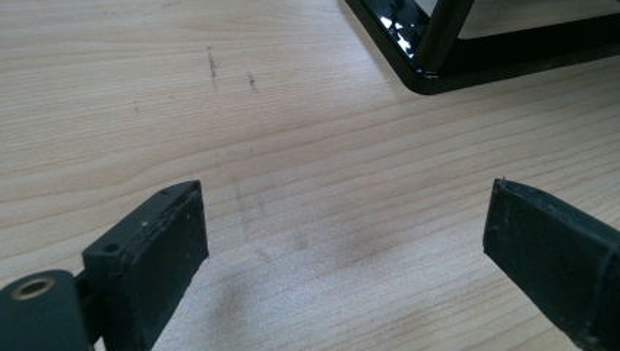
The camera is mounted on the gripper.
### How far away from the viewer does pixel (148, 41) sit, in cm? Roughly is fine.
About 20 centimetres from the camera.

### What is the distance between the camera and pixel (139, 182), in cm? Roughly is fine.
The camera is 14 centimetres from pixel (139, 182).

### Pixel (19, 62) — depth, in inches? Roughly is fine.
I'd say 7 inches.

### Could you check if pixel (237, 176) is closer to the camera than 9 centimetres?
No

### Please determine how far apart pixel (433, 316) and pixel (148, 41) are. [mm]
217 millimetres

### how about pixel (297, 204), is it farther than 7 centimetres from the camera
Yes

